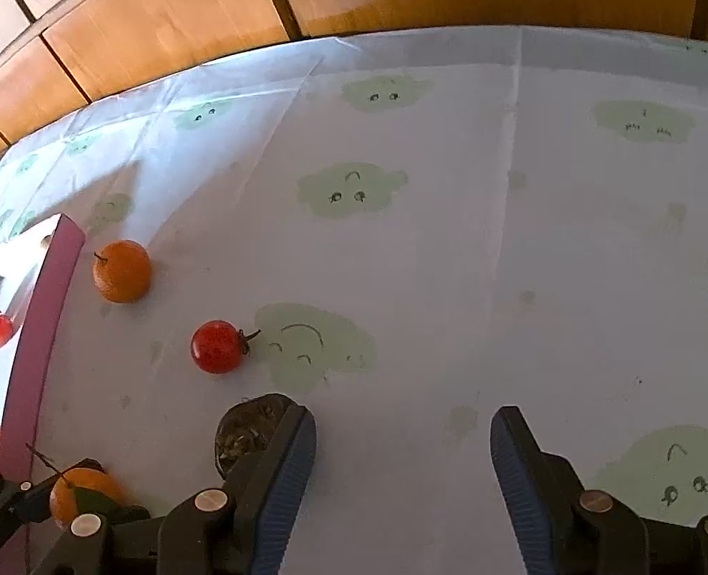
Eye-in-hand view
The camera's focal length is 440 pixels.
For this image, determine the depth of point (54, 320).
Approximately 27.2cm
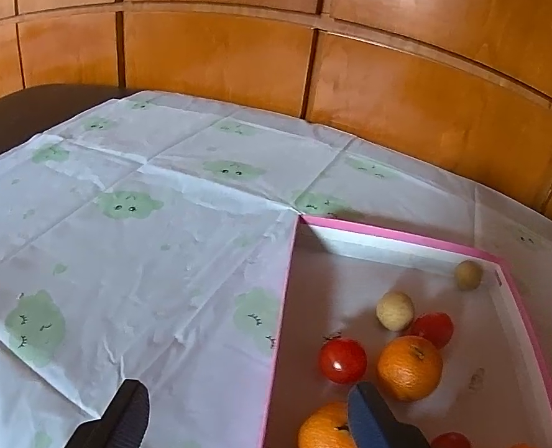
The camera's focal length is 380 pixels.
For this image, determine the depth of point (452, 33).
Approximately 42.4cm
